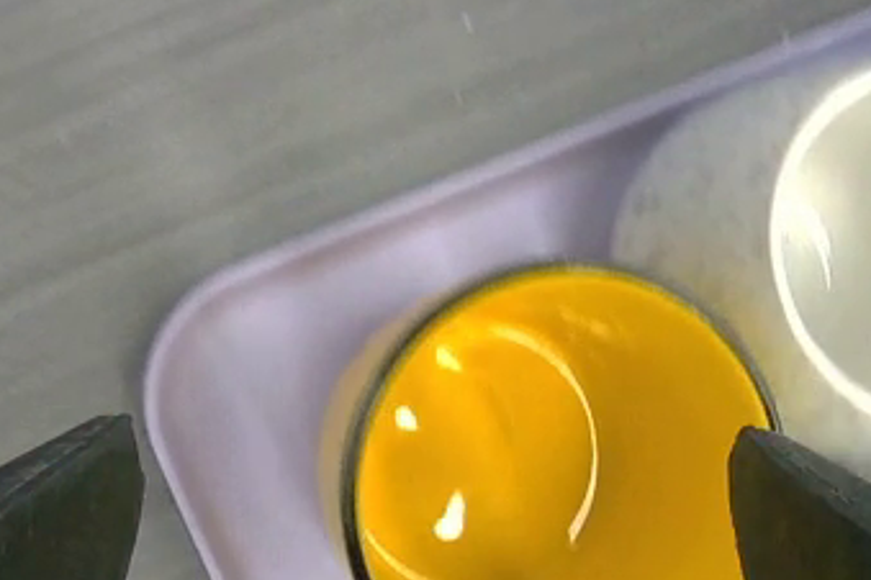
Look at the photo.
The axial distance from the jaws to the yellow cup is seven centimetres.
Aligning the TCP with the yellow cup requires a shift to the right.
